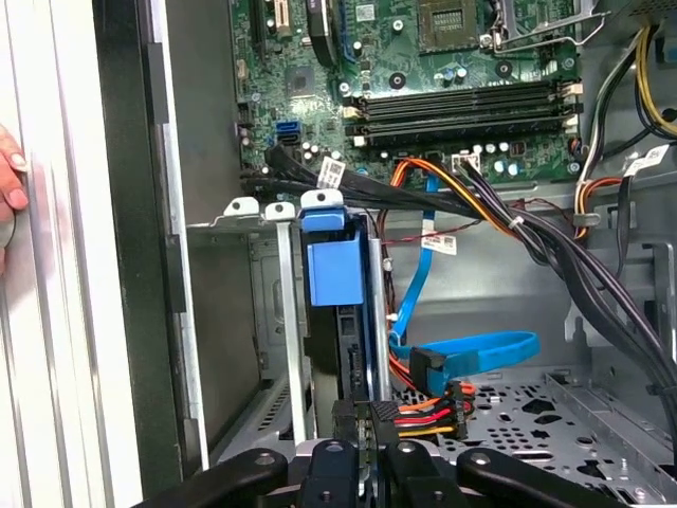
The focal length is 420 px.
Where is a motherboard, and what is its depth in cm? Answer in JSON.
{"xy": [363, 84], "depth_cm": 30.6}
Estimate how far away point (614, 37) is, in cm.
28.8
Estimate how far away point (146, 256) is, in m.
0.17
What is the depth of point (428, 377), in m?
0.19
